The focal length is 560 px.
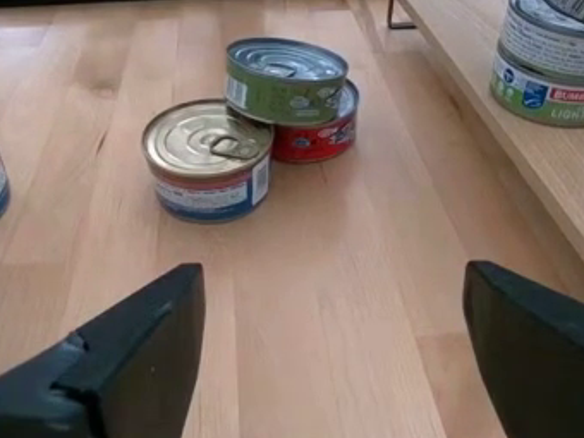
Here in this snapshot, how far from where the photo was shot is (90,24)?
0.596 meters

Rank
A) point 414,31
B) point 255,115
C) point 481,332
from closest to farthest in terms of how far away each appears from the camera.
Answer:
point 481,332
point 255,115
point 414,31

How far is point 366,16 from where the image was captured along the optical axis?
0.610 m

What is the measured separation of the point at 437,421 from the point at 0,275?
0.255 metres

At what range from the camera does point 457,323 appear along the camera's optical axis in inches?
12.10

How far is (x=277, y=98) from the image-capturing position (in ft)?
1.166

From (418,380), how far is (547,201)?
12.9 cm

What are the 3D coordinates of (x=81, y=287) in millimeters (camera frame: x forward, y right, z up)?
(322, -121, -39)

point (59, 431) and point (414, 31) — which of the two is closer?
point (59, 431)

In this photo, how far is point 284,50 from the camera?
38.8cm

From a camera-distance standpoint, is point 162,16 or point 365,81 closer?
point 365,81

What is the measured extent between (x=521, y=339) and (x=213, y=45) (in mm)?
519

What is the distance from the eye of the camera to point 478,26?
47.8cm

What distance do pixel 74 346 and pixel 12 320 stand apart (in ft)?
0.874

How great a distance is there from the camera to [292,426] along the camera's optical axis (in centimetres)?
26.4

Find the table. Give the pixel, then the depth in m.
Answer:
(334,347), 0.295 m

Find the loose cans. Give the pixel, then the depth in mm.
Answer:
(224, 158), 347 mm

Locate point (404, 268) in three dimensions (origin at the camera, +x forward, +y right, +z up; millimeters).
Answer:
(335, 66, -29)

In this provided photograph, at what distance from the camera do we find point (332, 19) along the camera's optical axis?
1.977 feet
